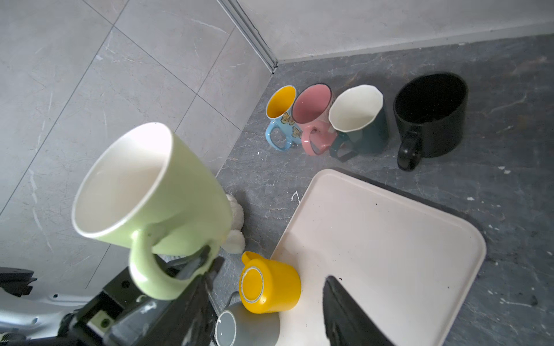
1. Is the gripper's horizontal pixel coordinate larger or smaller than the handle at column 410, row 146's, when x is measured from the right edge of the camera image?
Options: larger | smaller
larger
2. If a cloth is pulled across the picture starting from the left edge, which gets covered first: the handle or the red-lined mug at column 314, row 101?
Options: the handle | the red-lined mug
the red-lined mug
3. If the photo is cropped starting at the upper edge, would the handle be removed before the yellow mug at column 270, row 289?
Options: no | yes
yes
